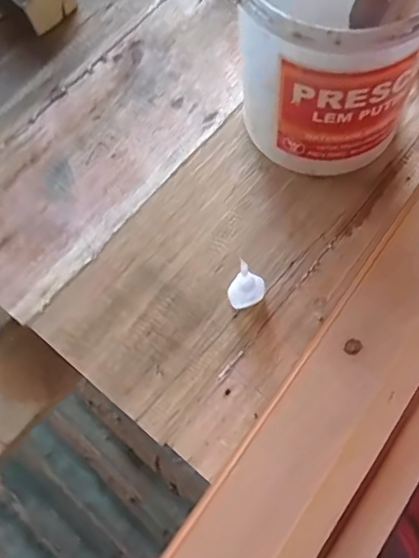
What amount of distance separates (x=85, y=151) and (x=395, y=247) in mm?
350

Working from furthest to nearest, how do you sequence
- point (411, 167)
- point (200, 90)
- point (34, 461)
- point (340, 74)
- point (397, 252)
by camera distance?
point (34, 461) → point (200, 90) → point (411, 167) → point (397, 252) → point (340, 74)

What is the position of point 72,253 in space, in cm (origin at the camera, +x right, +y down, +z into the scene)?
(-13.9, -2.6, 52.0)

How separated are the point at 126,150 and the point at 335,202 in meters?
0.24

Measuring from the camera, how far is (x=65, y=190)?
0.54 m

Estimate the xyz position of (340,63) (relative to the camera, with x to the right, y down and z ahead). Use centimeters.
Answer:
(10.0, -16.4, 36.5)

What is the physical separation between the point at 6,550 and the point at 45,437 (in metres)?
0.21

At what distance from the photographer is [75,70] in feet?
1.98

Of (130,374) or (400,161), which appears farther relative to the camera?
(400,161)

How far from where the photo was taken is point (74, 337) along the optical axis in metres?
0.49

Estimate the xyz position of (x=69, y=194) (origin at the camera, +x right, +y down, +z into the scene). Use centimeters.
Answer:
(-14.7, -9.1, 54.2)

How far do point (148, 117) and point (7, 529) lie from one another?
0.87 metres

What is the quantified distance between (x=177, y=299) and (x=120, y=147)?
0.634 ft

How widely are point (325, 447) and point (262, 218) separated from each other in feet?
0.77

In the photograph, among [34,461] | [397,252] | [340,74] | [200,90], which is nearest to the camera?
[340,74]

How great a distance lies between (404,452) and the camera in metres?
0.39

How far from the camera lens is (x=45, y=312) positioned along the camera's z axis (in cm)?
49.9

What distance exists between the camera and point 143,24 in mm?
622

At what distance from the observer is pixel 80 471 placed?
3.429 feet

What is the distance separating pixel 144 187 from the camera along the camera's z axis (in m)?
0.54

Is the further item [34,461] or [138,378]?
[34,461]

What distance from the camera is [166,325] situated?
0.48 metres

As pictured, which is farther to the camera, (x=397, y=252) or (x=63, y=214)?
(x=63, y=214)
